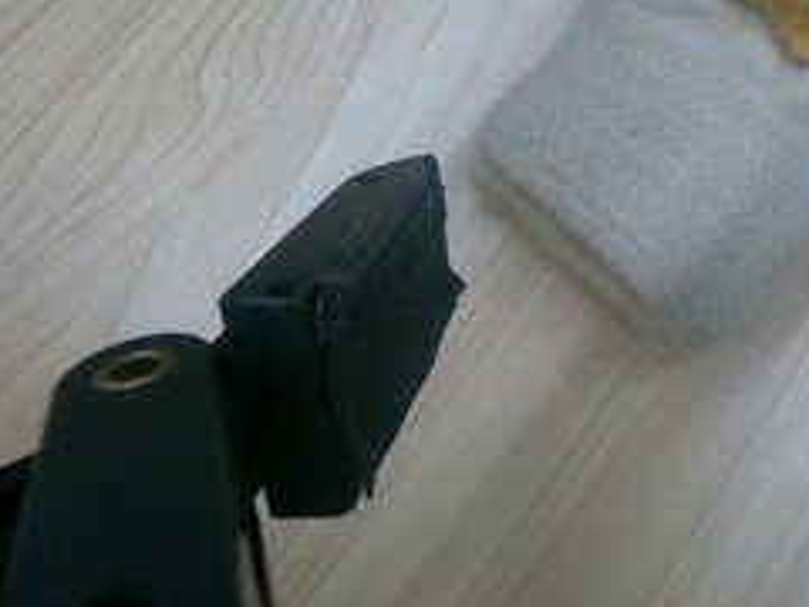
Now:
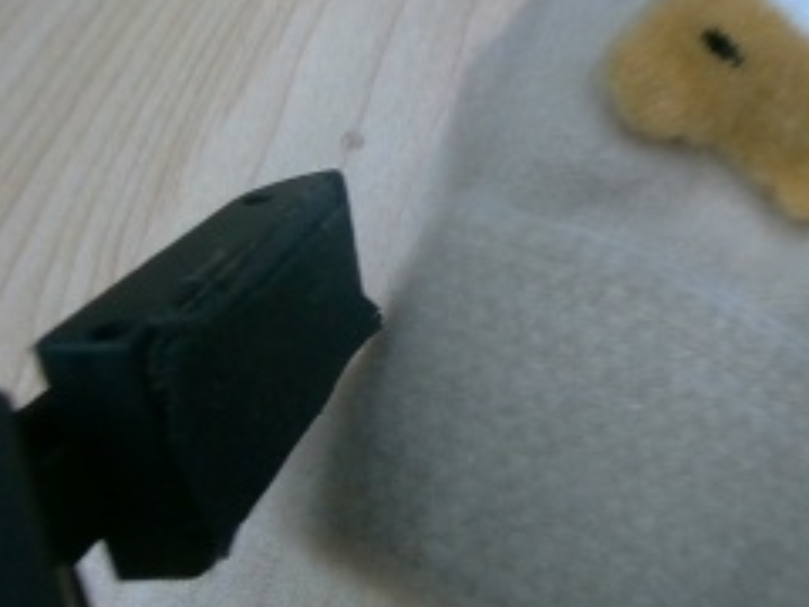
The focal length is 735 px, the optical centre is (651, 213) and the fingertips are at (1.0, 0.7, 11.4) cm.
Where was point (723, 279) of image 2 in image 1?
[747, 75]
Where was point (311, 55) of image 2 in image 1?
out of view
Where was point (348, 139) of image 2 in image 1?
out of view
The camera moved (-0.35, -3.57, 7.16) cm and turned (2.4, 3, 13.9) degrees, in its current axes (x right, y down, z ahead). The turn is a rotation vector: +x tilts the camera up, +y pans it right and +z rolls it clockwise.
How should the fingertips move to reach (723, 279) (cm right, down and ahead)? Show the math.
Match in image 1: (747, 75)
Lens distortion: small
Without the rotation = (747, 75) rotated by (-2.4, -3, -13.9) degrees = (676, 93)
Parallax in y = 93 - 279 = -186 px
Pixels from centre = 93 - 213 = -120 px
Depth = (focal length * move down - pixels from centre * move ahead) / parallax = (735 * (-3.57) - (-120) * 7.16) / (-186) = (-2623.95 - (-859.2)) / (-186) = -1764.75 / (-186) = 9.5 cm
Right of the camera = (x - centre x) * depth / focal length = (723 - 651) * 9.5 / 735 = 0.9 cm
Down from the camera = (y - centre y) * depth / focal length = (279 - 213) * 9.5 / 735 = 0.9 cm
Offset = (right, down, depth) - fingertips = (0.9, 0.9, 9.5) - (1.0, 0.7, 11.4) = (-0.1, 0.2, -1.9) cm
Between the fingers? yes
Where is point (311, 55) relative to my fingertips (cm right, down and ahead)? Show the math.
Match in image 1: out of view, so can't triangulate
Depth by eye: about 14.9 cm
Right of the camera = (x - centre x) * depth / focal length = (311 - 651) * 14.9 / 735 = -6.9 cm
Down from the camera = (y - centre y) * depth / focal length = (55 - 213) * 14.9 / 735 = -3.2 cm
Offset = (right, down, depth) - fingertips = (-6.9, -3.2, 14.9) - (1.0, 0.7, 11.4) = (-7.9, -3.9, 3.5) cm
Between the fingers? no
